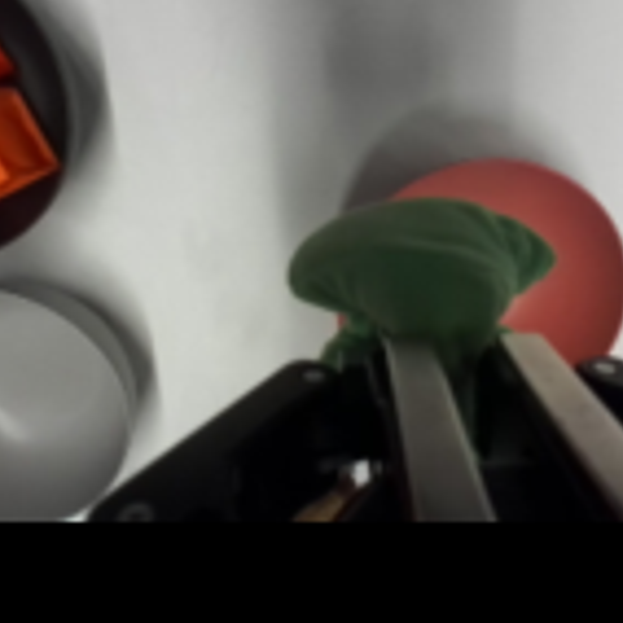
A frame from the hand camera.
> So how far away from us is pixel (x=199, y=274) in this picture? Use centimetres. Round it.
approx. 37 cm
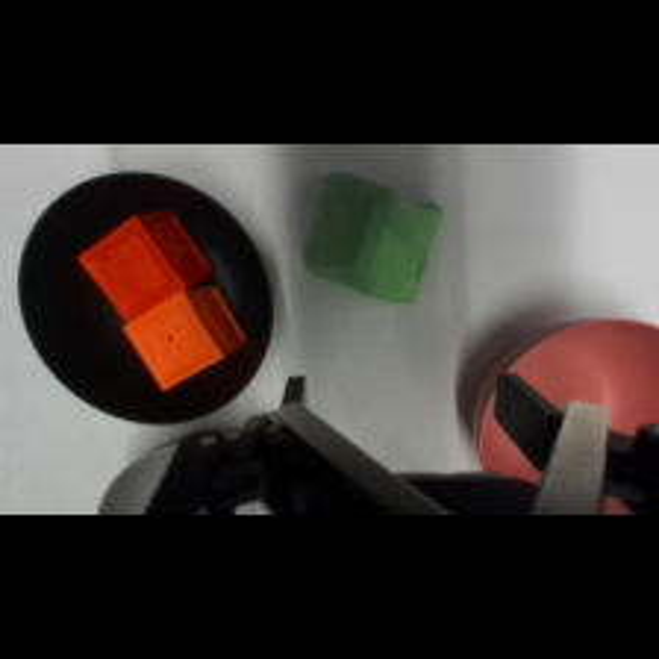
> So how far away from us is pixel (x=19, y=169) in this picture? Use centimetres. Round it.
approx. 28 cm
